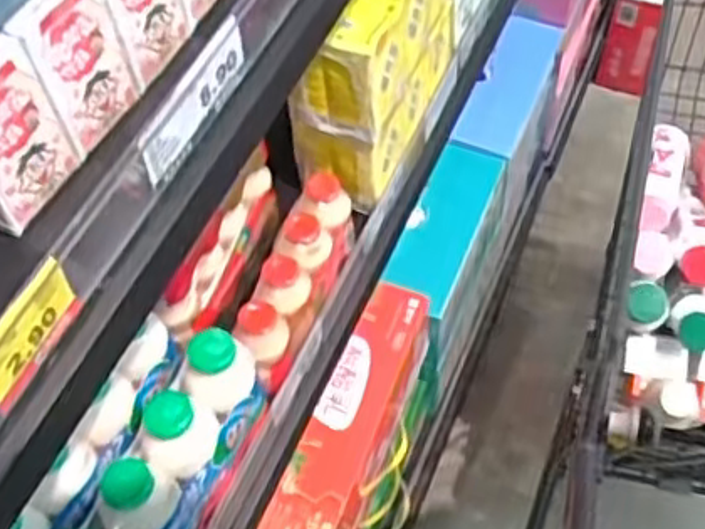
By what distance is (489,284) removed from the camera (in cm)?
135.2

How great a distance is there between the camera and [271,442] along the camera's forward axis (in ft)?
2.48

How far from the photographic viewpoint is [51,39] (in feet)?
1.36

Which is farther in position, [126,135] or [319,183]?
[319,183]

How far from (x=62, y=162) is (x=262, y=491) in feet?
1.30

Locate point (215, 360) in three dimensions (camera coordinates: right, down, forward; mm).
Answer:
(-94, 66, 654)

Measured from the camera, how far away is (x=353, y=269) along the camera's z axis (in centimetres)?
83.8

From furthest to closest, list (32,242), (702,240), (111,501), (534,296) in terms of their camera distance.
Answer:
(534,296)
(702,240)
(111,501)
(32,242)

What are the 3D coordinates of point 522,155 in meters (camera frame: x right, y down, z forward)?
(0.270, -0.173, 1.461)

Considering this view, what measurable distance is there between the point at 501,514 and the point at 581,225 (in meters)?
0.54

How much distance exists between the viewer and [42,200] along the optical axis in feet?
1.46

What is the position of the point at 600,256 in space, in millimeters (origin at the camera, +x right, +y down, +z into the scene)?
(432, -15, 1605)

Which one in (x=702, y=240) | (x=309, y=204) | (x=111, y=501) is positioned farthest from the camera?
(x=702, y=240)

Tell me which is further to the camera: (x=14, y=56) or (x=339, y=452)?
(x=339, y=452)

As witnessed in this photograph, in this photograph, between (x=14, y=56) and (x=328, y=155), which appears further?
(x=328, y=155)

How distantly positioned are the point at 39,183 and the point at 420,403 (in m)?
0.89

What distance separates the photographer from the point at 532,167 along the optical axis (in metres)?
1.49

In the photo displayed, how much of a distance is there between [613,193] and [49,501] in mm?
1262

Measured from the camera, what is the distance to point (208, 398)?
670 millimetres

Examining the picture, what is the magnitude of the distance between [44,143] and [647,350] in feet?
2.31

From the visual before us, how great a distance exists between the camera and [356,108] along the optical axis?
74.4 centimetres

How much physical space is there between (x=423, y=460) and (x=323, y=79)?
28.45 inches

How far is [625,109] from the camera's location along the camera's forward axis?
1.76m
